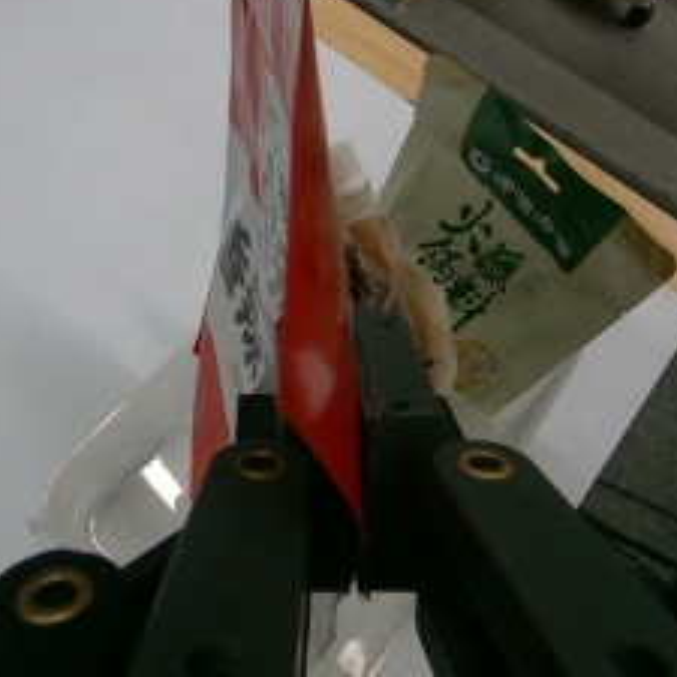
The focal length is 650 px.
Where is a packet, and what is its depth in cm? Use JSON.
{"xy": [540, 260], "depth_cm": 28.4}
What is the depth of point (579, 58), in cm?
158.6
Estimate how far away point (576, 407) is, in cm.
38.5
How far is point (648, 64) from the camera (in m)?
1.62
